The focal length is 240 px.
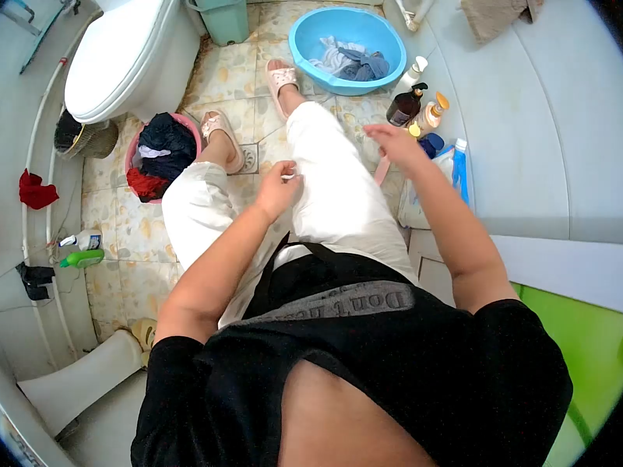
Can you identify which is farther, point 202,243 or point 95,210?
point 95,210

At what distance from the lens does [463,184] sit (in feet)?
1.604

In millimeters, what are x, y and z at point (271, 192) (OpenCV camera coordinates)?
(-64, -67, 381)

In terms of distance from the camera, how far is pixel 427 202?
0.346 meters

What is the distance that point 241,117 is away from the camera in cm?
75.6

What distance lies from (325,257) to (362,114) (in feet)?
2.126

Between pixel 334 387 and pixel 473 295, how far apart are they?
0.213 metres

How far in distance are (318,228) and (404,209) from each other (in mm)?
460

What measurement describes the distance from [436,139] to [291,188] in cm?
49.6

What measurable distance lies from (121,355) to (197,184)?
0.660m

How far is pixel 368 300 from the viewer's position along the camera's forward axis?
20.7cm

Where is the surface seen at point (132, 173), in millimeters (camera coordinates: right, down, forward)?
(-563, -186, 584)

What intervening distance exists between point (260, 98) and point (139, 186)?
525mm

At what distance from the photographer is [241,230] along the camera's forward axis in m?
0.330

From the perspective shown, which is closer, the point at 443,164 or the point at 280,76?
the point at 443,164

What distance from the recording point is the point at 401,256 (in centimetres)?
41.2

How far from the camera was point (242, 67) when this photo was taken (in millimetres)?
734

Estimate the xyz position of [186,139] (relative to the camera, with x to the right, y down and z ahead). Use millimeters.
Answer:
(-389, -292, 631)

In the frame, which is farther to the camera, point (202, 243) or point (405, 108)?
point (405, 108)

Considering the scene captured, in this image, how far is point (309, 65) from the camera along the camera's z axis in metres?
0.590

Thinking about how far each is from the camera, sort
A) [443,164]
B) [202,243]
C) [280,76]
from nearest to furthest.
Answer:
[202,243] < [443,164] < [280,76]

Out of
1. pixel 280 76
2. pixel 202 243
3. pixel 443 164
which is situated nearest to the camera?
pixel 202 243

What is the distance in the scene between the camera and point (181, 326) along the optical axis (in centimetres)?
22.5
